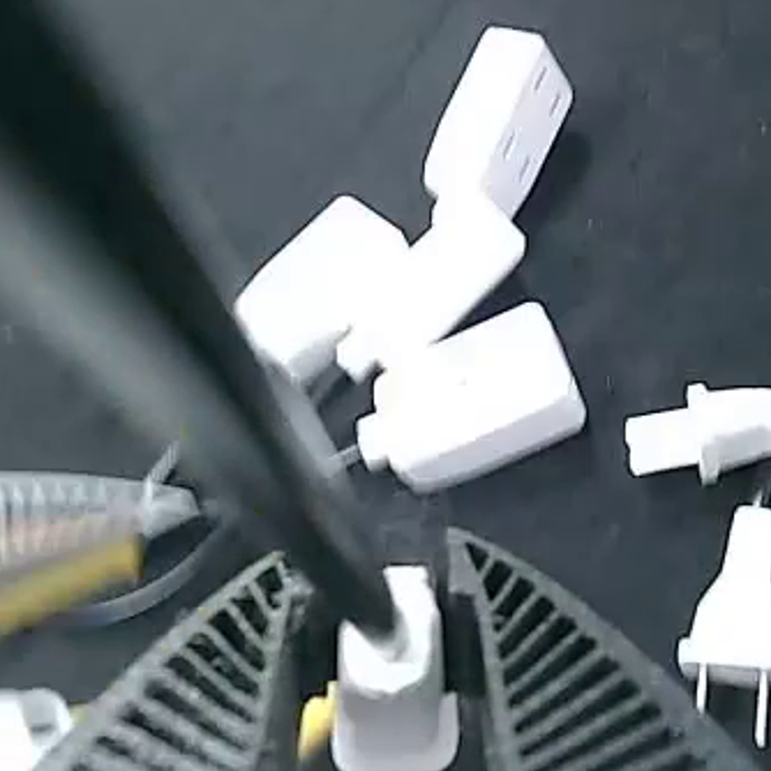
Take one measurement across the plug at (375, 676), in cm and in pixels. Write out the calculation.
Physical size ≈ 1.2 cm
Edges: (338, 676), (444, 676)
Size in pixels = 444 - 338 = 106 px
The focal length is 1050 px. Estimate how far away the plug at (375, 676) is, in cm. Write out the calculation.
Depth = focal length * physical size / size in pixels = 1050 * 1.2 / 106 = 11.9 cm
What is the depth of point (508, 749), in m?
0.094
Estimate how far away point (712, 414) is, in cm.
23.6
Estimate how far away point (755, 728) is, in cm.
21.8
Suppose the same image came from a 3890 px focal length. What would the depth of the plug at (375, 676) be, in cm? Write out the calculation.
Depth = focal length * physical size / size in pixels = 3890 * 1.2 / 106 = 44.0 cm
